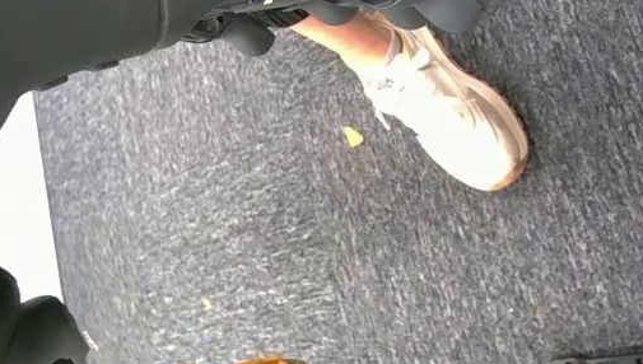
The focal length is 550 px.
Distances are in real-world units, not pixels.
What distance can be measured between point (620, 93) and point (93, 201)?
2.912ft

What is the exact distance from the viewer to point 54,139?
3.647 ft

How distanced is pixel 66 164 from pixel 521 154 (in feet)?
2.94

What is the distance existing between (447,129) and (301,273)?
0.30m

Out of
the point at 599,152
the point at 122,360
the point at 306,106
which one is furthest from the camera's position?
the point at 122,360

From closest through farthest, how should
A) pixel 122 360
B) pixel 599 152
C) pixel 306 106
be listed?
pixel 599 152 → pixel 306 106 → pixel 122 360

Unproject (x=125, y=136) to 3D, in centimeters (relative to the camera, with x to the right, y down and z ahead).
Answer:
(-33.9, -7.9, 95.5)

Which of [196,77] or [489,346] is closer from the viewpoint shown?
[489,346]

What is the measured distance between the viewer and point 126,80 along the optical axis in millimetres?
948

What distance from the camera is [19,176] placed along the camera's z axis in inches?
44.43

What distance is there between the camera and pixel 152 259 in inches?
35.98

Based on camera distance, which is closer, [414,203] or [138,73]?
[414,203]

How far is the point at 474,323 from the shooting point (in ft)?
1.85

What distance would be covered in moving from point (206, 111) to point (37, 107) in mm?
545

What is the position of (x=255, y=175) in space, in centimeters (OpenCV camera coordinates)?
(-9.0, -1.1, 75.8)

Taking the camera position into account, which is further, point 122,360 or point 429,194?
point 122,360

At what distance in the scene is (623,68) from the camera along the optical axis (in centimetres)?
46.8

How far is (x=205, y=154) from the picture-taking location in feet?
2.70

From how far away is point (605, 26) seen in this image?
0.48 meters

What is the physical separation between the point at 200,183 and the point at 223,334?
8.71 inches

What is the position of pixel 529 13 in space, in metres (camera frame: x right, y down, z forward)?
(0.201, -0.163, 0.517)

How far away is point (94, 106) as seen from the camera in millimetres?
1014

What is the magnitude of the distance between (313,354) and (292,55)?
38.2 cm
